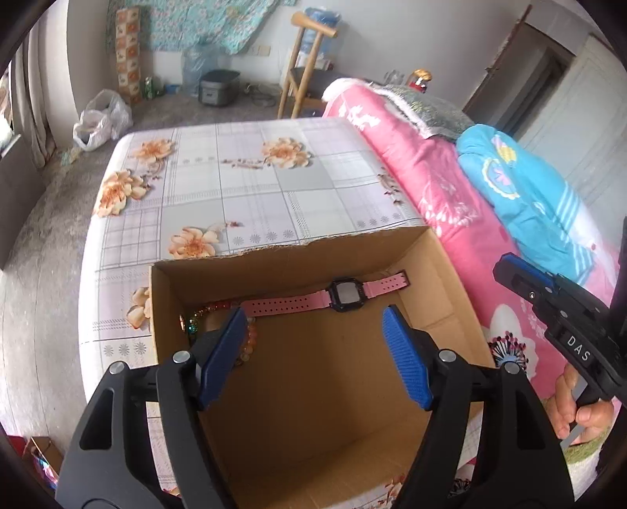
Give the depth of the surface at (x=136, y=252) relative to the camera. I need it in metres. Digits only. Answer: 0.264
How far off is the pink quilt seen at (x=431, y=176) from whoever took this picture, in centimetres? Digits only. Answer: 47.5
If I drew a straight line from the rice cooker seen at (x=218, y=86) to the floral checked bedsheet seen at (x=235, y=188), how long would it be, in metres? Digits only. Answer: 1.270
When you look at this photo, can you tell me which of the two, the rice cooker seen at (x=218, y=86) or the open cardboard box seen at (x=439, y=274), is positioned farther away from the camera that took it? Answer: rice cooker
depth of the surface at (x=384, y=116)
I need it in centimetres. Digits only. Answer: 56.2
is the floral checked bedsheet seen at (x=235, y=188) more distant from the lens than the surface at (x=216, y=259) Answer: Yes
